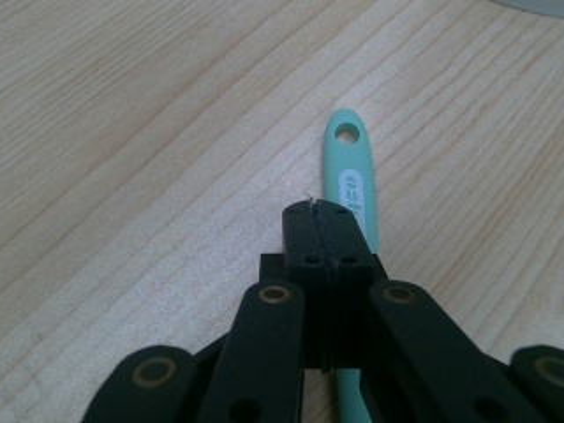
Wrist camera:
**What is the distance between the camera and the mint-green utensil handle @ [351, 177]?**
I'd estimate 100 millimetres.

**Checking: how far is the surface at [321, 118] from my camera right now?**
Close to 125 millimetres.

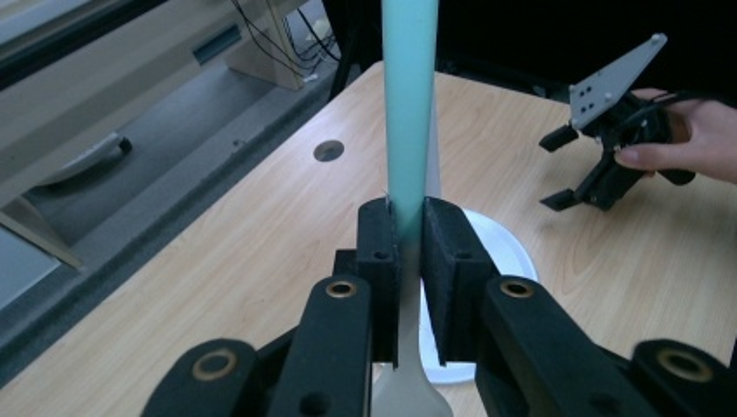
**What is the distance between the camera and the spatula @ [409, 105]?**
I'd estimate 81 millimetres.

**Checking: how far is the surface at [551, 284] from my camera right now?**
Close to 394 millimetres.

